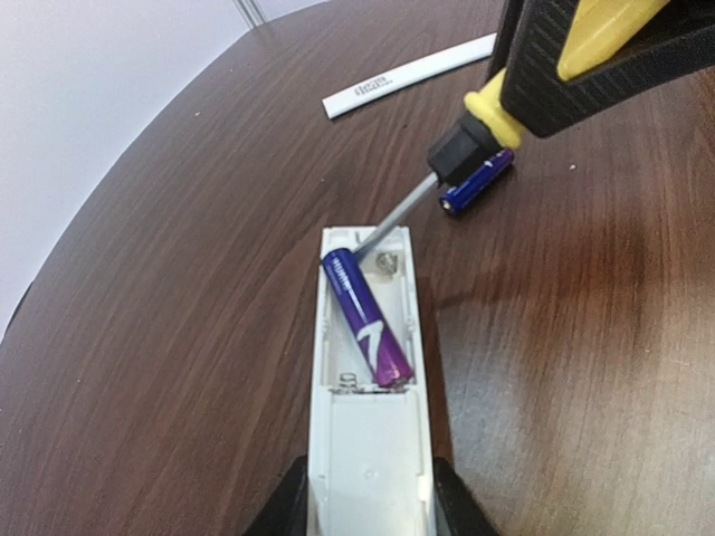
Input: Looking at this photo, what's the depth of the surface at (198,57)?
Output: Roughly 21.1 in from the viewpoint.
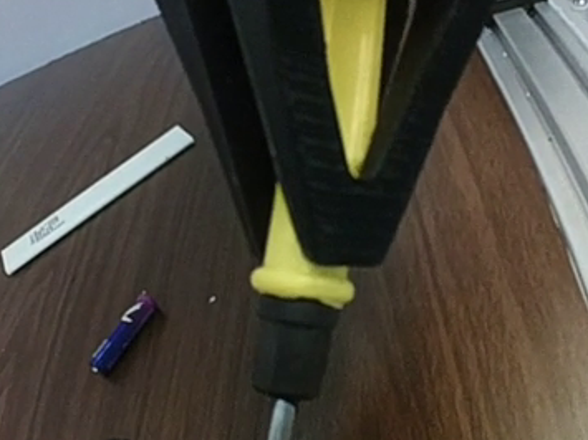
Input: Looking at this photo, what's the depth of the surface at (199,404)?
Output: Roughly 8.3 in from the viewpoint.
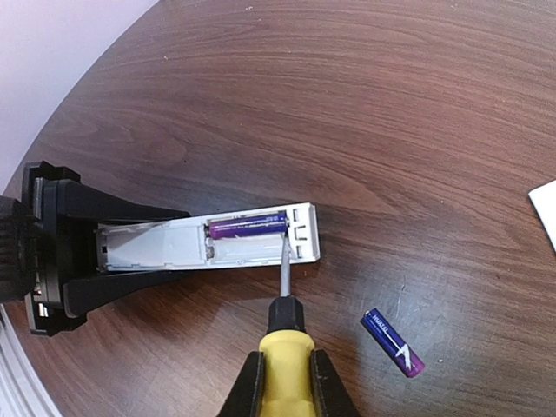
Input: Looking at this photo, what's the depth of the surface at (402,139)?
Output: Roughly 7.6 in from the viewpoint.
